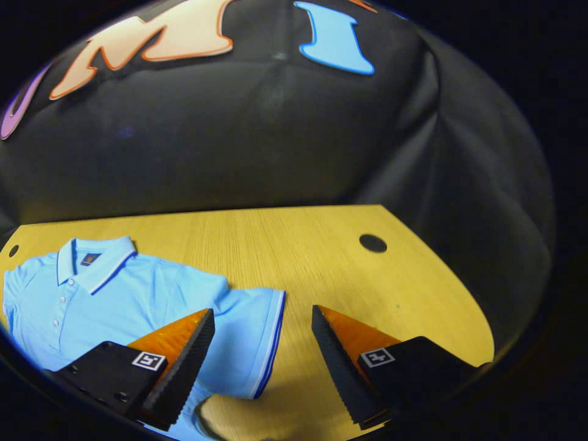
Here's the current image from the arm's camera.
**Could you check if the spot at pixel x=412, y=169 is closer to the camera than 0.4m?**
no

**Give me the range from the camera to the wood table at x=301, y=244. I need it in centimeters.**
30.7cm

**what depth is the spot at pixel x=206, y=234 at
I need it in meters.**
0.289m

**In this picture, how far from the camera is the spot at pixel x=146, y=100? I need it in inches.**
6.9in

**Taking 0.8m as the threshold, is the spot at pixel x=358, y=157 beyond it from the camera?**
no

